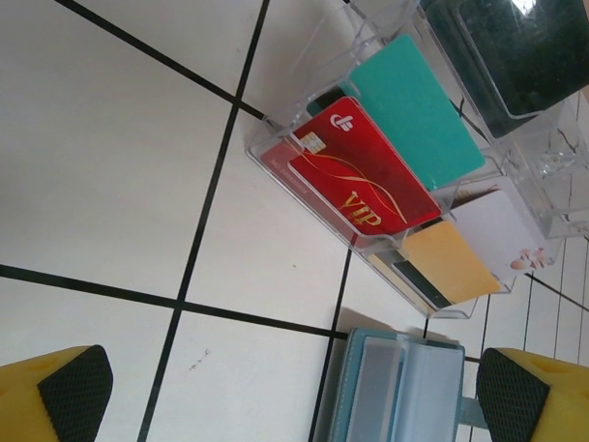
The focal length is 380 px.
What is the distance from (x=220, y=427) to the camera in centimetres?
17.8

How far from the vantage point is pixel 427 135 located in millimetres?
188

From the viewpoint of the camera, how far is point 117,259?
0.151 meters

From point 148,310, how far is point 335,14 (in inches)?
7.79

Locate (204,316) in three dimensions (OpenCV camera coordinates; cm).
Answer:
(-4.1, 4.4, 17.4)

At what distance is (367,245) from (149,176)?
13.2 centimetres

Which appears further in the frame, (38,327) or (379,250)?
(379,250)

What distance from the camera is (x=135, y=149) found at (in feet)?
0.512

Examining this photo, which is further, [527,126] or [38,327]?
[527,126]

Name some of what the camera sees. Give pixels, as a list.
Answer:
- clear tray (561,186)

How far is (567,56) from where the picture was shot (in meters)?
0.183

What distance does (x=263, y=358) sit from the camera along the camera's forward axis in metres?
0.194

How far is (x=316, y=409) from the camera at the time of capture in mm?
217

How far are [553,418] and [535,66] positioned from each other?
174 mm

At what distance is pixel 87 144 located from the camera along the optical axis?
0.474ft

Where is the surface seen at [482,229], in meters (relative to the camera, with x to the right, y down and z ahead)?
(0.113, 0.005, 0.232)

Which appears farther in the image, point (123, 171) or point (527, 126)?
point (527, 126)

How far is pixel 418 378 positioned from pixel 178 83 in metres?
0.239
